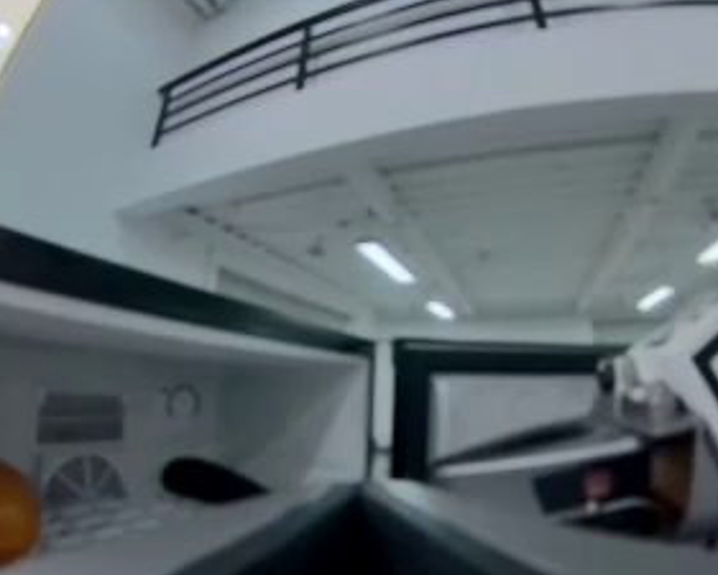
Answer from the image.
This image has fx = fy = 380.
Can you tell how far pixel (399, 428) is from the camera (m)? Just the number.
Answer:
0.36
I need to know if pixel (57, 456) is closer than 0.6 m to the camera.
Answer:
yes
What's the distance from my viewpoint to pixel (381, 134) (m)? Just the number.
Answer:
1.91
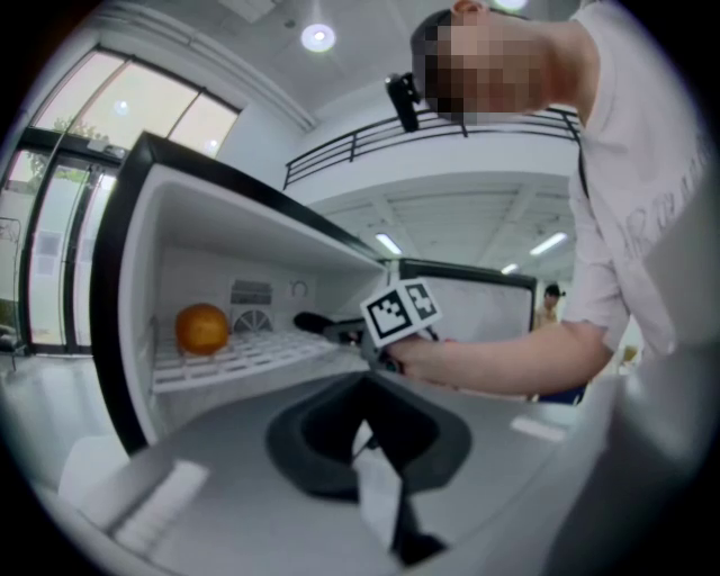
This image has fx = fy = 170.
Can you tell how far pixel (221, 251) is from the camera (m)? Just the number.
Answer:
0.23
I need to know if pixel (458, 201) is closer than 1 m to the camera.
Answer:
no
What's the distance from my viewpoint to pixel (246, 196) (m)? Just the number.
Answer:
0.11
